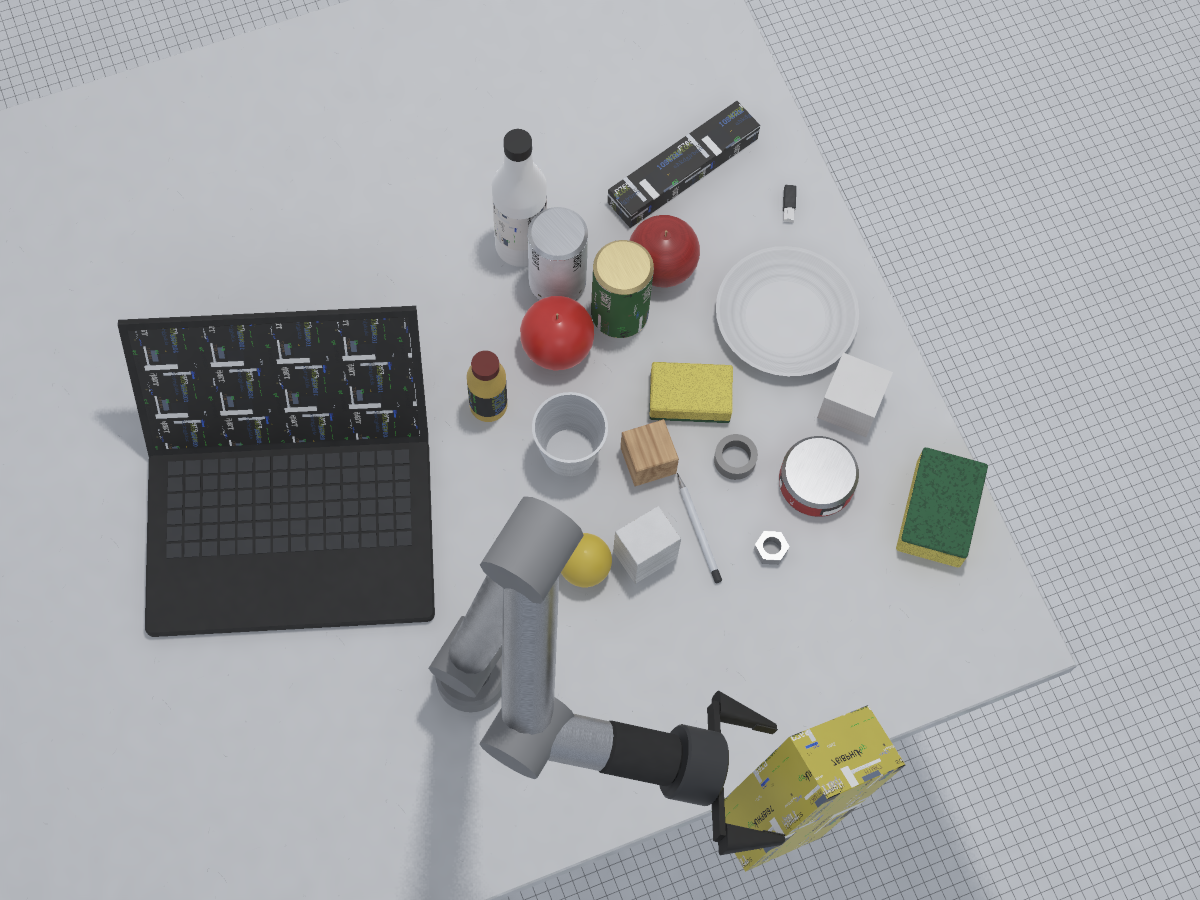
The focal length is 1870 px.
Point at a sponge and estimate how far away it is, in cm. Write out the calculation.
Pixel: (942, 507)
Opposite edges: (930, 559), (955, 455)
Span in pixels = sqrt((955 - 930)**2 + (559 - 455)**2) = 107 px
True span ~ 11.9 cm
Distance = focal length * true span / span in pixels = 1870 * 11.9 / 107 = 208.0 cm
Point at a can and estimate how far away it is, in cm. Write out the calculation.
Pixel: (557, 253)
Opposite edges: (528, 253), (586, 253)
Span in pixels = 586 - 528 = 58 px
True span ~ 6.3 cm
Distance = focal length * true span / span in pixels = 1870 * 6.3 / 58 = 203.1 cm
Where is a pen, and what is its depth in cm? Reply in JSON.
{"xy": [699, 531], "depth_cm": 204.3}
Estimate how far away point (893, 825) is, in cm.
266.9
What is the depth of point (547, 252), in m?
2.034
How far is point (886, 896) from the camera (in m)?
2.633
